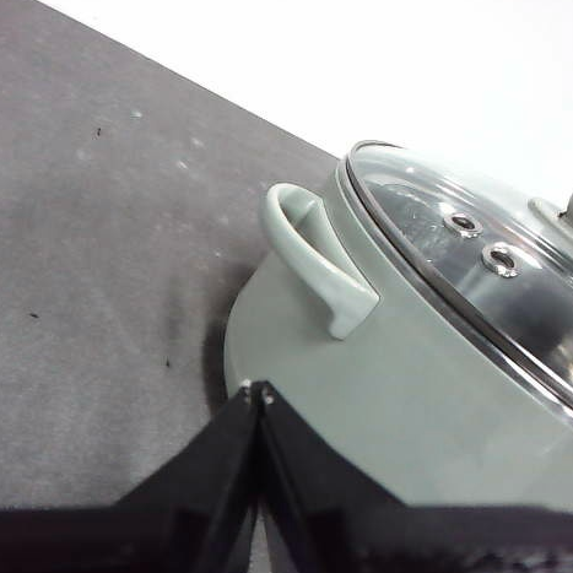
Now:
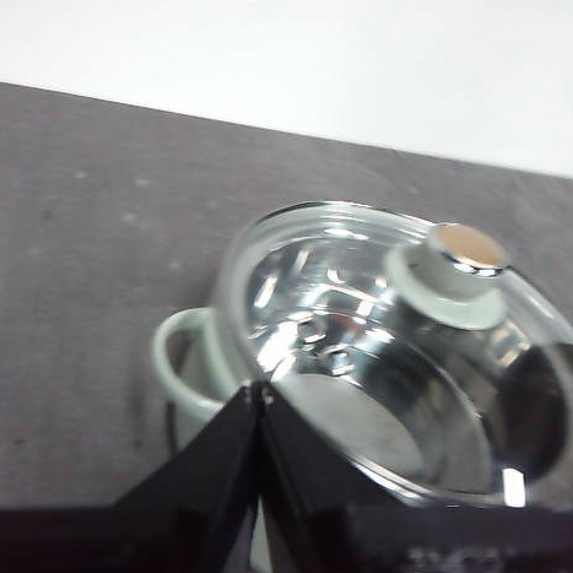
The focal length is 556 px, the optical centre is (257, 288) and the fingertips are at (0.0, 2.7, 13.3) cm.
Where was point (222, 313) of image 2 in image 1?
[333, 208]
